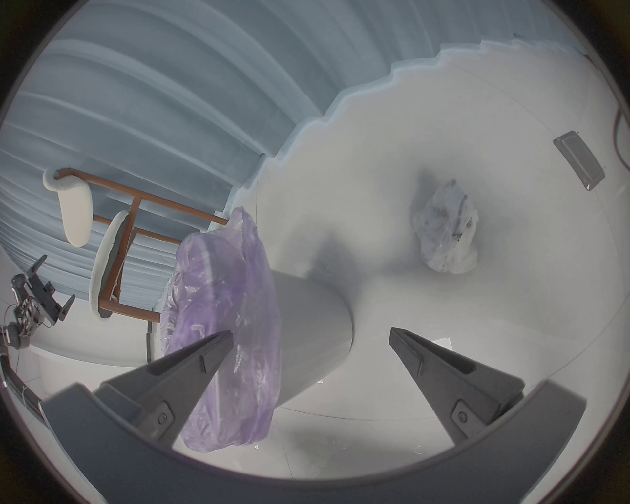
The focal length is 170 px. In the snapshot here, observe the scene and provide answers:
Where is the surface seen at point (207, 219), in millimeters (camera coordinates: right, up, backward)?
(-437, 138, -623)

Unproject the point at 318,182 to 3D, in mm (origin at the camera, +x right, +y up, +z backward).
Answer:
(12, 180, -417)

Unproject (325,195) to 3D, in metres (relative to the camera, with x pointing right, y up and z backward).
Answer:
(0.027, 0.135, -0.391)

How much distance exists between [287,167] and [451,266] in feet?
1.750

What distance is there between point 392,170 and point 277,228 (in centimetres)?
32.8

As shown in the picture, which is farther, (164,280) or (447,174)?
(164,280)

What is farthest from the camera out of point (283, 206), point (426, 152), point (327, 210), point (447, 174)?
point (283, 206)

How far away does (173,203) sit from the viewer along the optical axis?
0.503m

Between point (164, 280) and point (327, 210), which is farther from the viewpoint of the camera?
point (164, 280)

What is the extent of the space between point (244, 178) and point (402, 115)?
581 millimetres

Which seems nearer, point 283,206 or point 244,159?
point 283,206

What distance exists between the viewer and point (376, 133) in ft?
1.121

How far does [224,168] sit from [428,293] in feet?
2.320

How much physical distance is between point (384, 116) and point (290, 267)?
0.447m

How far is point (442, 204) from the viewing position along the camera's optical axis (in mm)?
178

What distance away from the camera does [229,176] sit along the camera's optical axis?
0.574m

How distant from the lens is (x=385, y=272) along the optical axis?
0.877ft

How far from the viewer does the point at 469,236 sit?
0.159 meters

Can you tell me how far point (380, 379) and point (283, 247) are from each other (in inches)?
14.03

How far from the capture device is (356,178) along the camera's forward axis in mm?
348

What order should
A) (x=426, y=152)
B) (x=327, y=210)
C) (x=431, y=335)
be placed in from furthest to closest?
(x=327, y=210)
(x=426, y=152)
(x=431, y=335)

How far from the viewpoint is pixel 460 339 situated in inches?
6.78

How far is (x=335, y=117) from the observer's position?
1.480 feet
